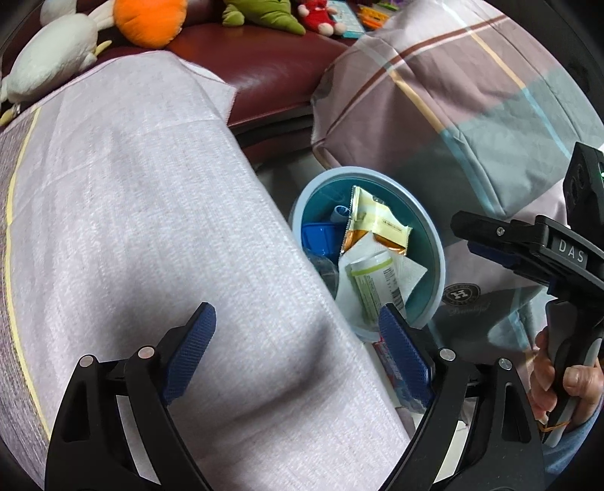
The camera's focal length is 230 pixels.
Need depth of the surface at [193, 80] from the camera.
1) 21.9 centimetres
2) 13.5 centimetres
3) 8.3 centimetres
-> 1
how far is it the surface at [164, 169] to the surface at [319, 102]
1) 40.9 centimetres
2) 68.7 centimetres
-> 1
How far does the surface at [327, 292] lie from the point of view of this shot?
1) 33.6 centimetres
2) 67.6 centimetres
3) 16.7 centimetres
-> 3
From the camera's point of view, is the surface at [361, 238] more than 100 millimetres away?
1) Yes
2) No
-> 1
